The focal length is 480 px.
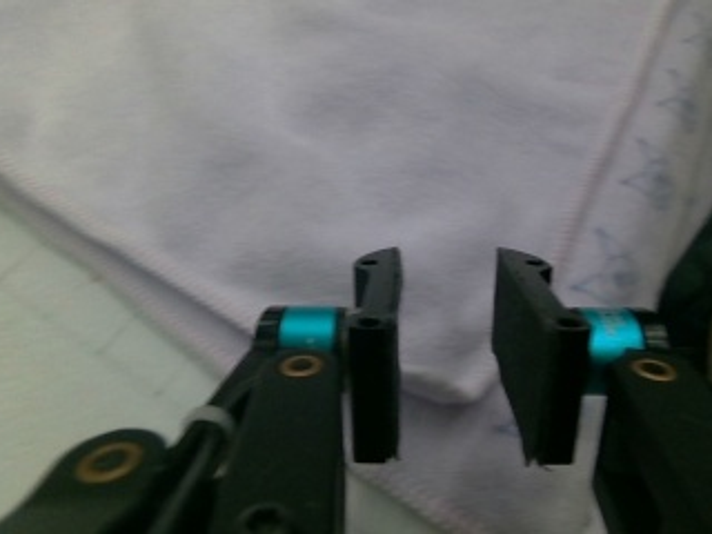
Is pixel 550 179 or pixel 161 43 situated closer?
pixel 550 179

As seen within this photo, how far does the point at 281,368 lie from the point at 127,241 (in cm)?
12.0

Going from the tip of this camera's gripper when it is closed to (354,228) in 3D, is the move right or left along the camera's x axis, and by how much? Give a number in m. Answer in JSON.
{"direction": "left", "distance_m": 0.021}

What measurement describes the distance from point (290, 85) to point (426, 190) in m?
0.078

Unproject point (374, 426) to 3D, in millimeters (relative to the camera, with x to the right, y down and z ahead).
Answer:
(3, 26, 78)

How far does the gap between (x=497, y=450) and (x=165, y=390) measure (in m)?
0.092

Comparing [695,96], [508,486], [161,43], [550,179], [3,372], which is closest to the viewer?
[508,486]

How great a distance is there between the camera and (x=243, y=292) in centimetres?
15.3

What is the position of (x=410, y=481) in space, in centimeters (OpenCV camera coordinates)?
(1.5, 5.7, 12.7)

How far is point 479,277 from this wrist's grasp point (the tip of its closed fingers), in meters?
0.046

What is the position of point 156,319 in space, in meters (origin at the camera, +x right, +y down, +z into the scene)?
(-0.060, 0.016, 0.152)

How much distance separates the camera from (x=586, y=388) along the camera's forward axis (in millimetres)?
74

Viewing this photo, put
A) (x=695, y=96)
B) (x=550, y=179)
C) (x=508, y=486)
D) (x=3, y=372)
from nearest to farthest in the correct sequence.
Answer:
(x=508, y=486) < (x=3, y=372) < (x=550, y=179) < (x=695, y=96)

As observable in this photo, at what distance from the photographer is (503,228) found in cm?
16.4

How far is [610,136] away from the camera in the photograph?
0.601 ft

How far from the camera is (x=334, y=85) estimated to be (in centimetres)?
20.2

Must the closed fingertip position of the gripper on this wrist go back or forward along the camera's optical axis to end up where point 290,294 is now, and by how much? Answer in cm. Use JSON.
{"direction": "forward", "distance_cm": 4.2}

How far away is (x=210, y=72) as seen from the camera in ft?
0.698

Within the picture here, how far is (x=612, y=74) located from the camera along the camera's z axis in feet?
0.673

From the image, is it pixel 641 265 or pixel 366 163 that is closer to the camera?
pixel 641 265

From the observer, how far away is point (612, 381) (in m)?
0.068

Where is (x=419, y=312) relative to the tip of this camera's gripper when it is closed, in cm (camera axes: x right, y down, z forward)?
(-0.2, 0.7, 3.1)

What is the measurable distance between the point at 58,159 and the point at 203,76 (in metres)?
0.065

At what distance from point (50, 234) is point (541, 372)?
0.550ft

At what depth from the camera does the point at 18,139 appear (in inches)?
7.82

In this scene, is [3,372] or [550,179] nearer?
[3,372]

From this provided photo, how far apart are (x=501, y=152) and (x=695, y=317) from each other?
170mm
